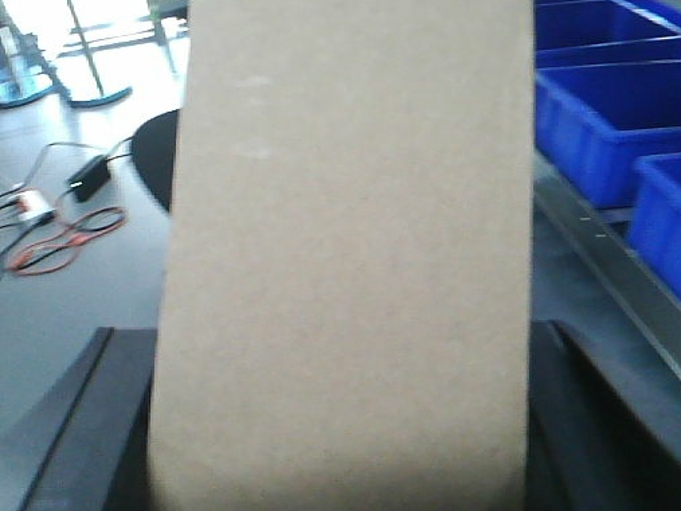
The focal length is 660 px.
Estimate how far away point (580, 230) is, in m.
1.297
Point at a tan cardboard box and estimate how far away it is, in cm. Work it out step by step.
Pixel: (351, 222)
Edge pixels: (174, 205), (531, 211)
Apparent size = √((531 − 174)² + (211 − 205)²) = 357 px
Real size ≈ 4.4 cm
Distance from the camera = focal length × real size / apparent size = 660 × 4.4 / 357 = 8.1 cm
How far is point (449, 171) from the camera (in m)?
0.083
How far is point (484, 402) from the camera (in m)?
0.079
